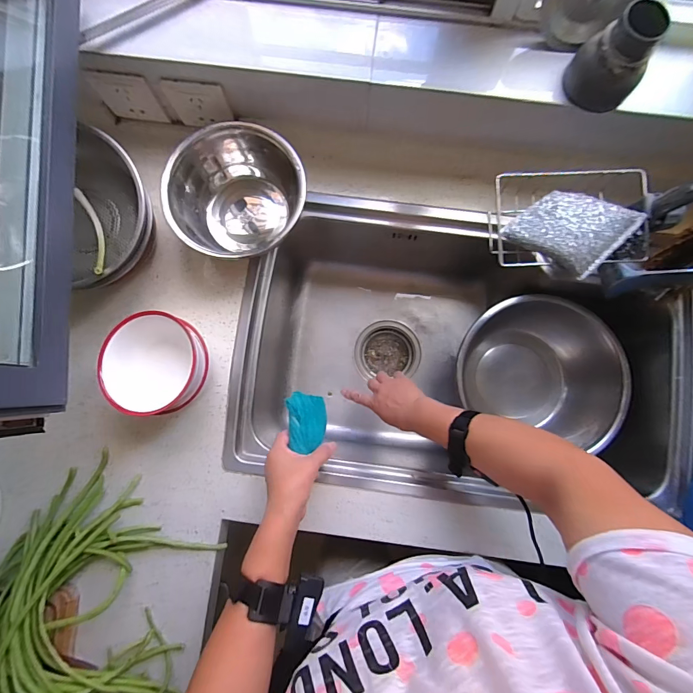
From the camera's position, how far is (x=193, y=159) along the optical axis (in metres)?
0.507

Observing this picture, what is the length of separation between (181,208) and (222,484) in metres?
0.408

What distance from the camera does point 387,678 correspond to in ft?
0.912

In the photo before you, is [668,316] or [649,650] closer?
[649,650]

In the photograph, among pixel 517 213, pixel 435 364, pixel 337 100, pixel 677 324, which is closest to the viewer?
pixel 517 213

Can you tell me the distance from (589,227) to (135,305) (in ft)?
2.069

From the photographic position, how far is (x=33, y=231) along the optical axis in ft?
1.235

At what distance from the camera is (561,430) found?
685mm

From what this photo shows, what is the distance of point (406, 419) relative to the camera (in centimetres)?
53.8

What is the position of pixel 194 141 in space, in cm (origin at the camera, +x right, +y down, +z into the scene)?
(-20.5, -27.8, 49.9)

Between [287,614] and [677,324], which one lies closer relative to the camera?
[287,614]

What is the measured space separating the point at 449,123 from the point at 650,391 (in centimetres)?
54.3

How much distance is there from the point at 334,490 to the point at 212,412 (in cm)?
21.8

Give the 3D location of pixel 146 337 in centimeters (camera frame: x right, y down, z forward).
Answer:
(-28.1, -1.2, 51.7)

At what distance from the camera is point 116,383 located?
1.619ft

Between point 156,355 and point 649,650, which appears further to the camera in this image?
point 156,355

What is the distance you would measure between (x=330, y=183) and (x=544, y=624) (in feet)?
1.960

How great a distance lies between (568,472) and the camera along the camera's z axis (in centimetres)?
33.7

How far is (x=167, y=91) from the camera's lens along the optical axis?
1.699 feet

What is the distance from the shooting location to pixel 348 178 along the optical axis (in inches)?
23.61

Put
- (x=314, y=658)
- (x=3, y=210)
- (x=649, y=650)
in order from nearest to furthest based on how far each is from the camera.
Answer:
(x=649, y=650), (x=314, y=658), (x=3, y=210)

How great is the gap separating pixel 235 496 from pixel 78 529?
0.214m

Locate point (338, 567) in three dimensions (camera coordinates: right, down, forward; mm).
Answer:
(-14, 392, 652)
